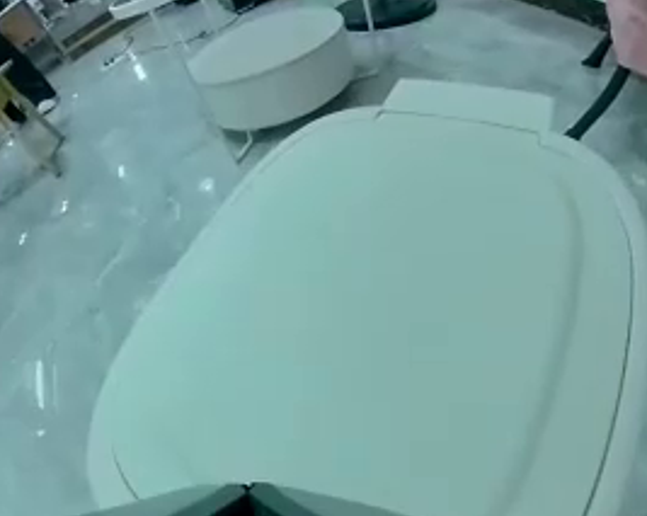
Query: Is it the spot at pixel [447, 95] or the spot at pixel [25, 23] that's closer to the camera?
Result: spot at pixel [447, 95]
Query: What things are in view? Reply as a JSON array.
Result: ["toilet lid", "round white table", "shiny floor", "pink item with black legs", "gripper"]
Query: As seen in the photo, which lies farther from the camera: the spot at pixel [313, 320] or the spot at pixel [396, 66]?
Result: spot at pixel [396, 66]
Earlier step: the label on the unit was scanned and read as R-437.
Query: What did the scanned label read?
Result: The scanned label read R-437.
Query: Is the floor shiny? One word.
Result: Yes
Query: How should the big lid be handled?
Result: Lift it gently by its free edge and lower it slowly so it doesn't slam.
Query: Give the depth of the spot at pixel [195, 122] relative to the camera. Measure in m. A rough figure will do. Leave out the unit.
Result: 1.17
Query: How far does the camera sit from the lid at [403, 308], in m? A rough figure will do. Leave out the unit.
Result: 0.15
